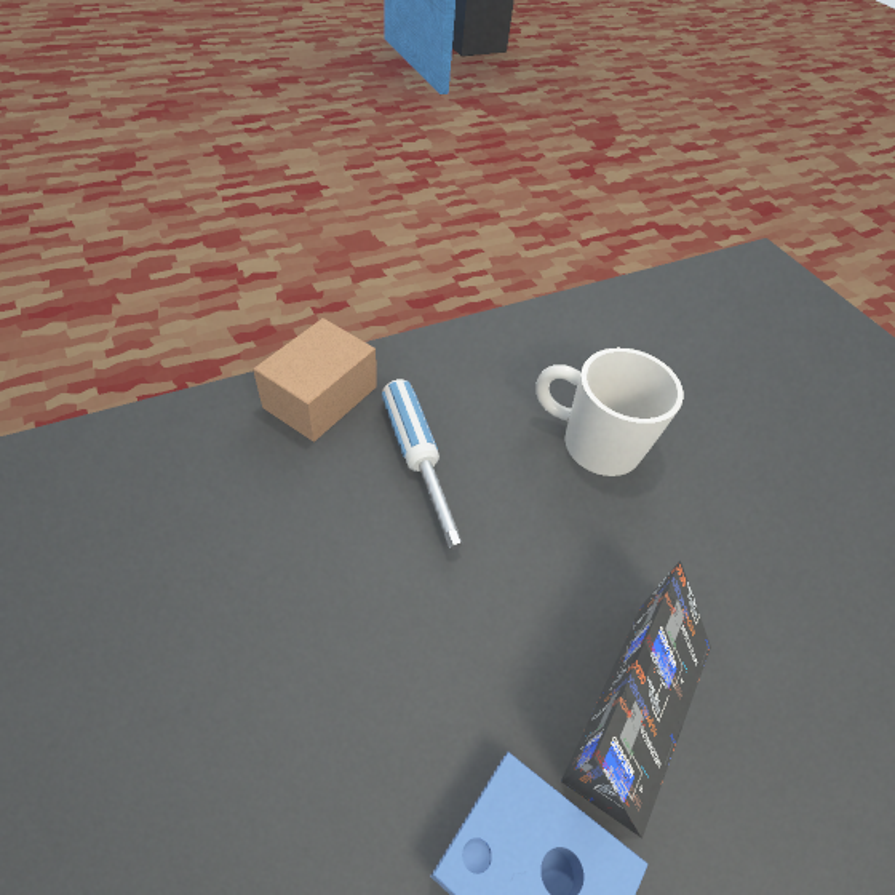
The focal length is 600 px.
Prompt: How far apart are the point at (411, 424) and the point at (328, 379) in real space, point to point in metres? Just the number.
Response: 0.066

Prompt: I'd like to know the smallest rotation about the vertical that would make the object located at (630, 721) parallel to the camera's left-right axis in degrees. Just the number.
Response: 57

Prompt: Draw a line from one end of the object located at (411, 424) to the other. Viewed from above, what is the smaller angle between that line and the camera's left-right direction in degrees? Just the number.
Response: 71

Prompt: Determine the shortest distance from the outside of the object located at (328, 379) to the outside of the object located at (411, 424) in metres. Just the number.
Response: 0.014

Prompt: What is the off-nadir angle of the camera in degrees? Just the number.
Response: 38

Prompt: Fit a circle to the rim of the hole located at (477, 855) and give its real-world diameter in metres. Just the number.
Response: 0.014

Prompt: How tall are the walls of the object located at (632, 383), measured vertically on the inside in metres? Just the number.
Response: 0.065

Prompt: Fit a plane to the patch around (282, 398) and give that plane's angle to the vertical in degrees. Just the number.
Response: 1

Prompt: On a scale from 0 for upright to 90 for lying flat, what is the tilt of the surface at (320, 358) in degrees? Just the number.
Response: 90

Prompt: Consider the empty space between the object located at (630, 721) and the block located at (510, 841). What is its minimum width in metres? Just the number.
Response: 0.010

